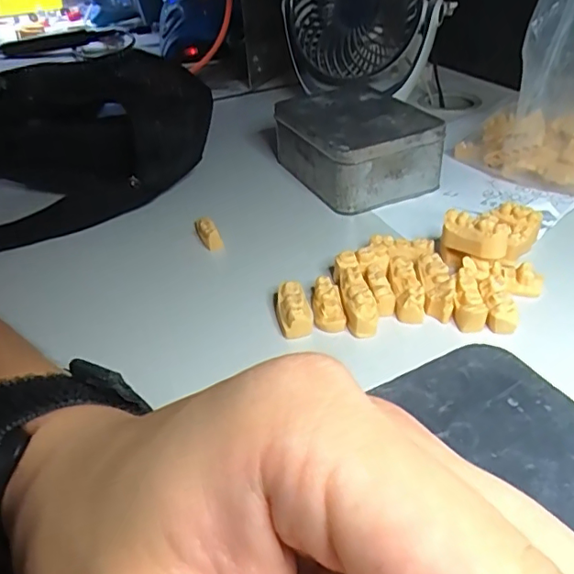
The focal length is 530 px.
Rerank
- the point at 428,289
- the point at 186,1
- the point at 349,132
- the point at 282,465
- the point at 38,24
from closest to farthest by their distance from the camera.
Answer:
the point at 282,465
the point at 428,289
the point at 349,132
the point at 186,1
the point at 38,24

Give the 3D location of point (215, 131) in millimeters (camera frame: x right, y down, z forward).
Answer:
(-59, -129, 443)

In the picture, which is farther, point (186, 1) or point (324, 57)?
point (186, 1)

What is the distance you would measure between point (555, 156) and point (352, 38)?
0.227 metres

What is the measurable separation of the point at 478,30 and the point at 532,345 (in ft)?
1.411

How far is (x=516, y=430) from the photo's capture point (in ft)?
0.756

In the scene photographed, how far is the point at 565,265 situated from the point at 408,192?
12.1cm

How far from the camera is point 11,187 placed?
0.442 meters

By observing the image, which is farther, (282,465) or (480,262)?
(480,262)

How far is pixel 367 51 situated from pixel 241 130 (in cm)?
15.7

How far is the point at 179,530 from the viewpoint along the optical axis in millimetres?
85

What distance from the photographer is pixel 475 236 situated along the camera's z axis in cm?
30.6

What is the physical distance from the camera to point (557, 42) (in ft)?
1.109

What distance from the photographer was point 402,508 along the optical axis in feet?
0.226

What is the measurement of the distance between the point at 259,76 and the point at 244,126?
0.451 ft

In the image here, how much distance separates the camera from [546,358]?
0.277 meters

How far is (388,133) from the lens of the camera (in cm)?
37.7

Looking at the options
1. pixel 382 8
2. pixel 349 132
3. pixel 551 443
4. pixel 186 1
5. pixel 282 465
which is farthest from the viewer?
pixel 186 1

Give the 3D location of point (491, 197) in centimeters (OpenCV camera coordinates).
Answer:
(15.1, -6.6, 39.1)

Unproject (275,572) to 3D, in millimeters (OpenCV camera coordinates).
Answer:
(-2, 45, 83)

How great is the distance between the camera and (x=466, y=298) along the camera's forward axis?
29.1 cm

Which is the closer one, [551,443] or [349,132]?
[551,443]

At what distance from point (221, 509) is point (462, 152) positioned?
421mm
